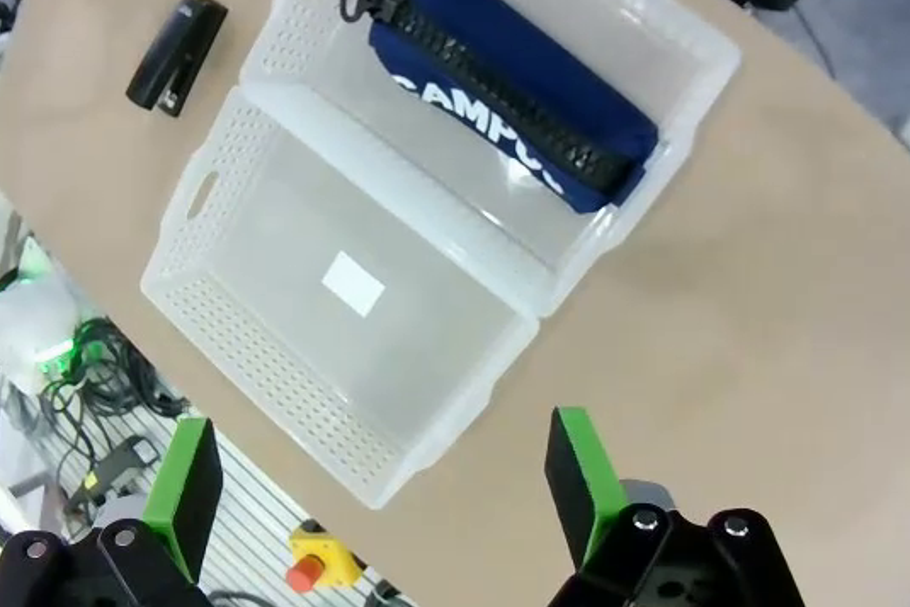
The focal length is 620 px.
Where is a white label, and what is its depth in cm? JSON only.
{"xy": [349, 281], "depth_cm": 52.4}
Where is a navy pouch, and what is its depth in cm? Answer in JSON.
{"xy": [451, 43], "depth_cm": 35.5}
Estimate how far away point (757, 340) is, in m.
0.391
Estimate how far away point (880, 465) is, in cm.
35.2
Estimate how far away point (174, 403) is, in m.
0.826
